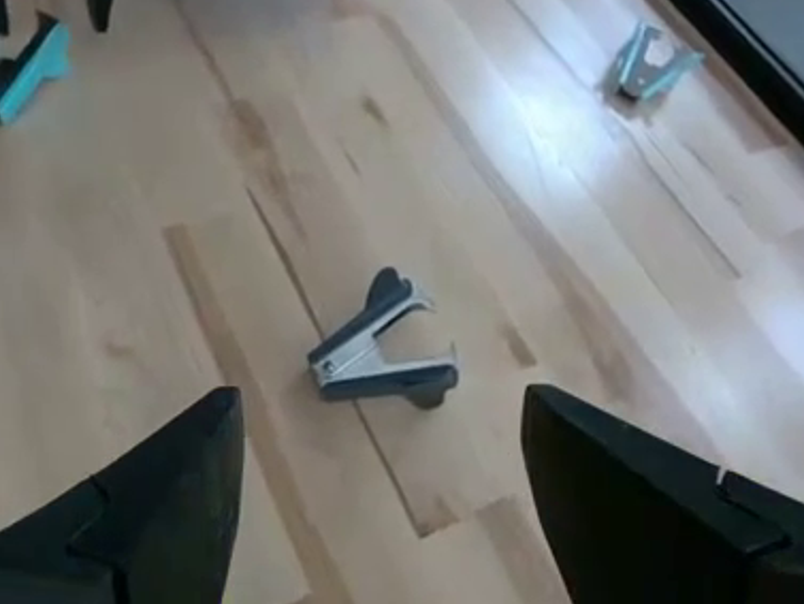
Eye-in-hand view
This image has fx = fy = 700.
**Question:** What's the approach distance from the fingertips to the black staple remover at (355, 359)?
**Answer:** Approximately 14.7 cm

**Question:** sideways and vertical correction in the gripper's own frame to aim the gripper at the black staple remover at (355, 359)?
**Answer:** Left by 0.2 cm, down by 5.6 cm

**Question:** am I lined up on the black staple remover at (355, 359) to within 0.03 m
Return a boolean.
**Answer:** False

